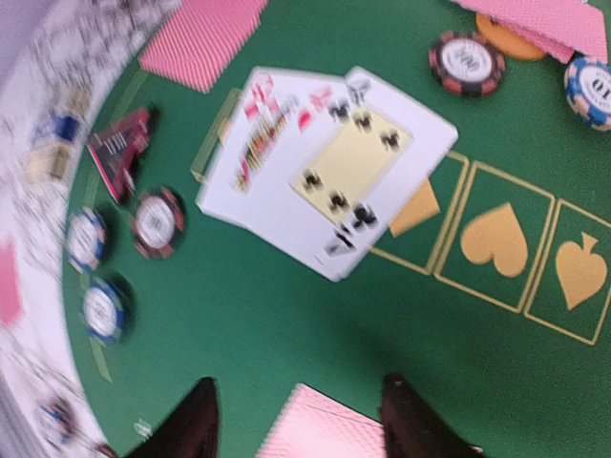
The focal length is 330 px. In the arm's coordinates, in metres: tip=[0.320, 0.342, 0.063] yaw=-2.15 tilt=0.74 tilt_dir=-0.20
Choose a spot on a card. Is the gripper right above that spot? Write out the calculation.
Card: pixel (430, 135)
Spot straight below the gripper: (333, 365)
Error right in the picture ≈ 0.050 m
Error up in the picture ≈ 0.102 m
Picture right, in the arm's axes = (cos(yaw), sin(yaw)) = (cos(-2.15), sin(-2.15)) = (-0.547, -0.837)
Picture up, in the arm's axes = (-sin(yaw), cos(yaw)) = (0.837, -0.547)
Move = error right · picture right + error up · picture up = 0.050 · (-0.547, -0.837) + 0.102 · (0.837, -0.547) = (0.058, -0.098) m
New position = tip + move = (0.320, 0.342) + (0.058, -0.098) = (0.378, 0.244) m
Distance to move = √(0.058² + (-0.098)²) = 0.114 m
Lined up (within 0.02 m)? 0.114 ≥ 0.02, so no
